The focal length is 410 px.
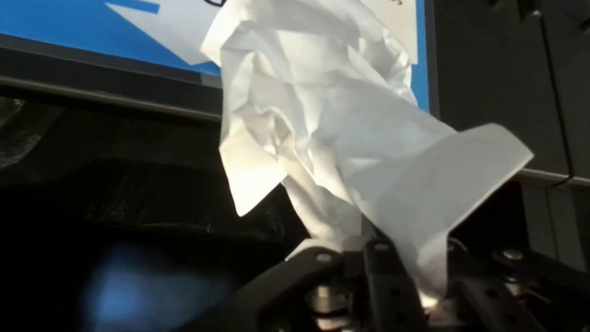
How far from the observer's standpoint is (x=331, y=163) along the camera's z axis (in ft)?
0.485

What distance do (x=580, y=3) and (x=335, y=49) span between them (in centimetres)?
26.8

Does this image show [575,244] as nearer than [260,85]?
No

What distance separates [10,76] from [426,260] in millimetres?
205

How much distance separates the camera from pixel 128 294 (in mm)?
608

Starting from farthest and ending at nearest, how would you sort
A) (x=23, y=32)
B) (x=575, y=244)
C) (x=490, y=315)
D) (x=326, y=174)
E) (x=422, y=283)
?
(x=575, y=244)
(x=23, y=32)
(x=326, y=174)
(x=422, y=283)
(x=490, y=315)

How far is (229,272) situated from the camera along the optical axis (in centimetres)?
63.5

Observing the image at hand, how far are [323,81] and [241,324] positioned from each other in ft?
0.327

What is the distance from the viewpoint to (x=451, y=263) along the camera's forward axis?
0.116m

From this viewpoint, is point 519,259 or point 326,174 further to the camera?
point 326,174

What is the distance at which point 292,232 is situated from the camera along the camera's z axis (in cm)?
60.6

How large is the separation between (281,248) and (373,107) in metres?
0.485

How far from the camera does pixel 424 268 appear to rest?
0.369ft

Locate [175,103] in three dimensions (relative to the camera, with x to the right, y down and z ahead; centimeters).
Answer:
(-6.1, -3.2, 21.4)

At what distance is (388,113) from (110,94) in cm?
14.0

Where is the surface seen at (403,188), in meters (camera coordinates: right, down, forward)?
(0.035, 0.007, 0.130)

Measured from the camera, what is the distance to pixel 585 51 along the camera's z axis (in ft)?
0.967

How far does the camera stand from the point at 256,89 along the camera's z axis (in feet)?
0.520

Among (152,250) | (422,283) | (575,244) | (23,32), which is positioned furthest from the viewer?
(152,250)

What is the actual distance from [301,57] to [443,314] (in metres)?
0.105

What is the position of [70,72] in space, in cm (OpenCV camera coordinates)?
(-11.1, -4.6, 20.8)

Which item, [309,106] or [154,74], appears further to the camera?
[154,74]

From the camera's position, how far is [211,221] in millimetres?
592
